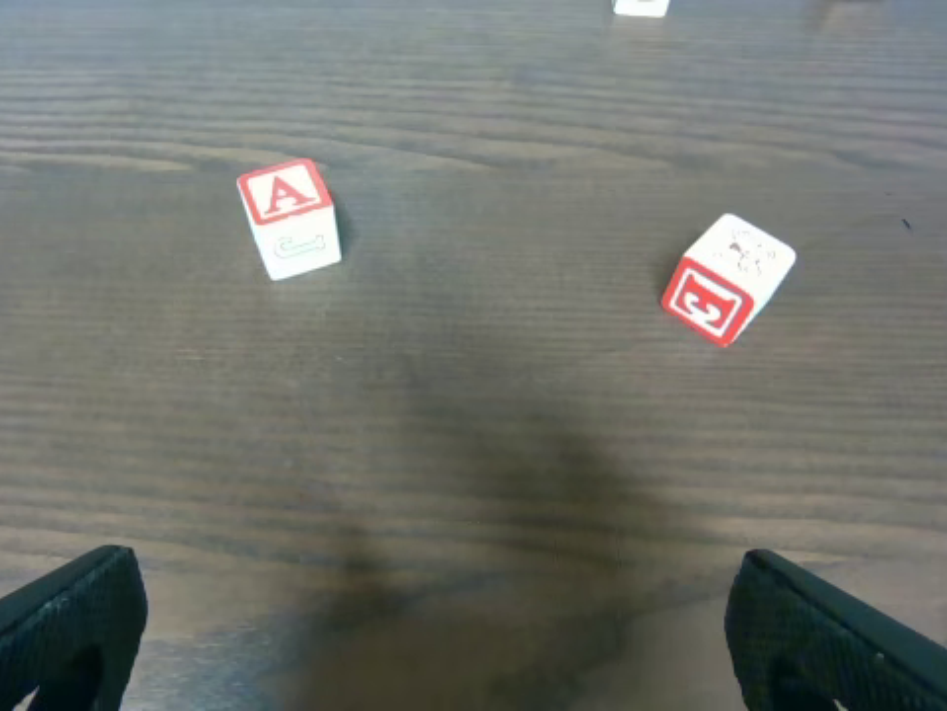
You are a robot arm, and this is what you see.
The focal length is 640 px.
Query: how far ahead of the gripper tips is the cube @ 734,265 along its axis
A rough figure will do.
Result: 14cm
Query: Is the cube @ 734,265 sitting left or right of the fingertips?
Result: right
